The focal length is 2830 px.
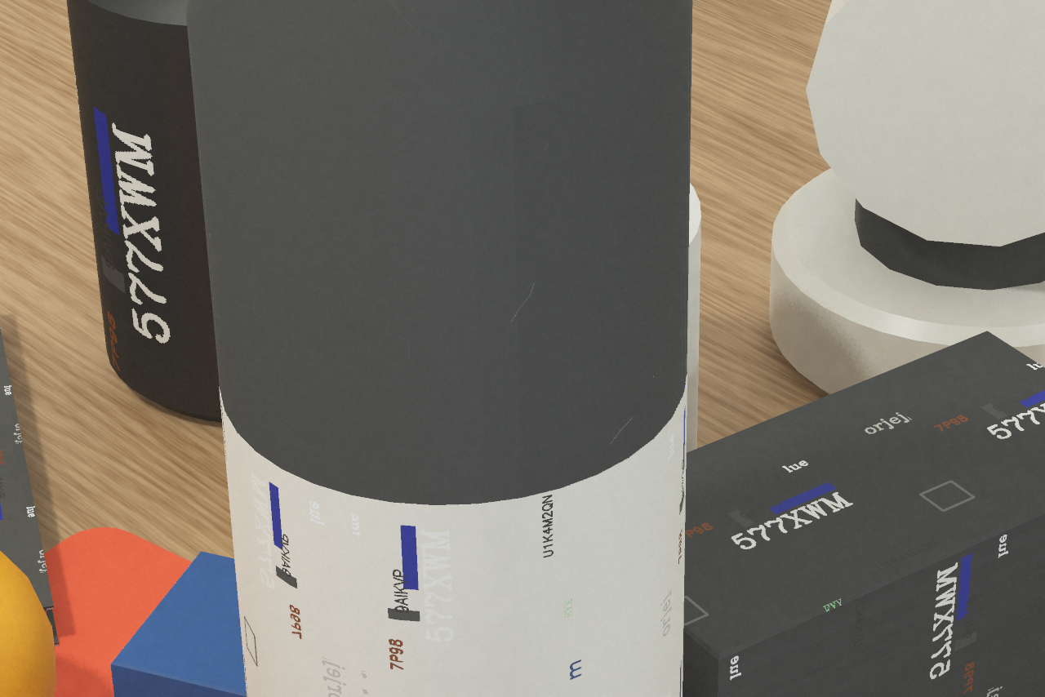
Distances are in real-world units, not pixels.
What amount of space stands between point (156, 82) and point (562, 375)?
0.28 meters

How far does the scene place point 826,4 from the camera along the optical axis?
3.378 feet

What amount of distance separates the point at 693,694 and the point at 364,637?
0.377 feet

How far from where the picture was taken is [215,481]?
781mm

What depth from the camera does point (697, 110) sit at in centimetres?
96.1

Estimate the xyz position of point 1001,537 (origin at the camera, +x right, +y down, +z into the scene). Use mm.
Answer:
(107, 42, 632)

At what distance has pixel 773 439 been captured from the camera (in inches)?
26.11

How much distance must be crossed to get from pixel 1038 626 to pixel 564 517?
19.1cm

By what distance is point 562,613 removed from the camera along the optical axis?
51.6 cm

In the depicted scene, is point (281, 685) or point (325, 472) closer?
point (325, 472)

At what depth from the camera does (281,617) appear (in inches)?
20.83

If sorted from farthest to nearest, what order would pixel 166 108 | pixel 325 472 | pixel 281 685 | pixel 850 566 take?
pixel 166 108, pixel 850 566, pixel 281 685, pixel 325 472

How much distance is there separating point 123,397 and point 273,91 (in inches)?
14.38

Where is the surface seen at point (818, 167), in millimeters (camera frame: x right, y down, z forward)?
(97, -59, 926)

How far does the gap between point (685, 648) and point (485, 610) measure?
0.10 metres

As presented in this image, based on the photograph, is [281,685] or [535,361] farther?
[281,685]

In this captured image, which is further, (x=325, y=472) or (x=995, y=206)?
(x=995, y=206)

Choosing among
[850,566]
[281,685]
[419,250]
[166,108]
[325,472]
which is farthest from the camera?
[166,108]

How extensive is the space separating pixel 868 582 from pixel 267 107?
0.21 m

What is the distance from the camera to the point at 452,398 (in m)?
0.49

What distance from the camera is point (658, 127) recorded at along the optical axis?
48.1cm

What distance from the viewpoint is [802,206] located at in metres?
0.83

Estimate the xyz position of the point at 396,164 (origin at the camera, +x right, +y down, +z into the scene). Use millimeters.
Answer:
(-21, -30, 462)
